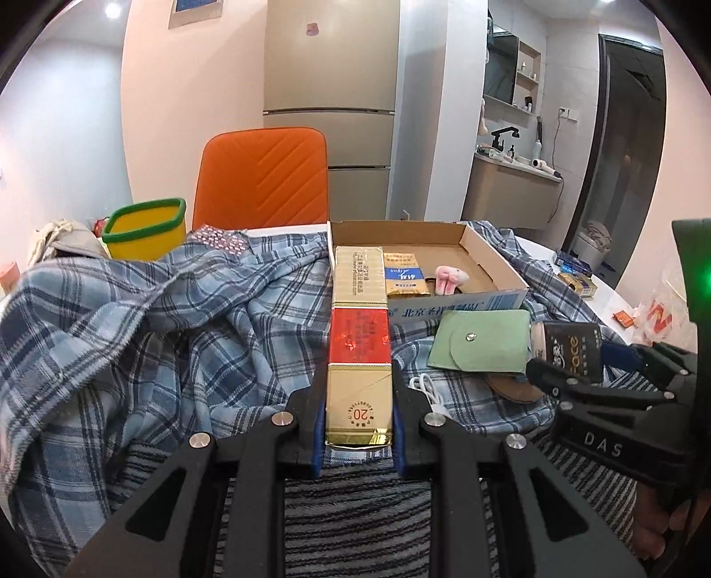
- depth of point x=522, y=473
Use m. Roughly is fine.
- 0.05 m
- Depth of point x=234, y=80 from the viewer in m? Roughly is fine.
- 1.00 m
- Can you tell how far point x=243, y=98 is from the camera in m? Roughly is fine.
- 1.08 m
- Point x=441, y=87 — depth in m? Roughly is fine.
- 0.93 m
